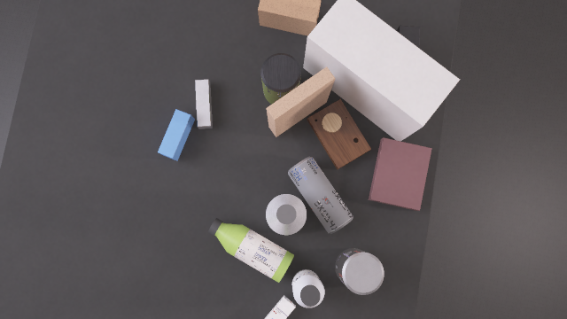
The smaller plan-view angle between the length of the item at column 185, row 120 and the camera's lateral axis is 68°.
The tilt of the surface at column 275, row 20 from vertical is 0°.
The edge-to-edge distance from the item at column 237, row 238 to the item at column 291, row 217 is 2.0 centimetres.
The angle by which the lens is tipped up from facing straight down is 6°.
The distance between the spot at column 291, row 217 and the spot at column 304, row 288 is 10.9 centimetres.
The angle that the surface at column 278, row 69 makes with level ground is 0°.
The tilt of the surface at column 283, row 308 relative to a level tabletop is 1°.
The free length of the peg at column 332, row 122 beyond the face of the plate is 0.7 centimetres.
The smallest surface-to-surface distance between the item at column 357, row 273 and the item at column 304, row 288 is 3.2 centimetres.
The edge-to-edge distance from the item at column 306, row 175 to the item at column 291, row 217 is 1.1 centimetres.
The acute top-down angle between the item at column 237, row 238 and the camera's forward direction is 61°.
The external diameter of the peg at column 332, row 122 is 3.5 centimetres.
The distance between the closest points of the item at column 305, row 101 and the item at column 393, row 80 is 1.8 centimetres.
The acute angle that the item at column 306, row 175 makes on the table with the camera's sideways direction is 56°.
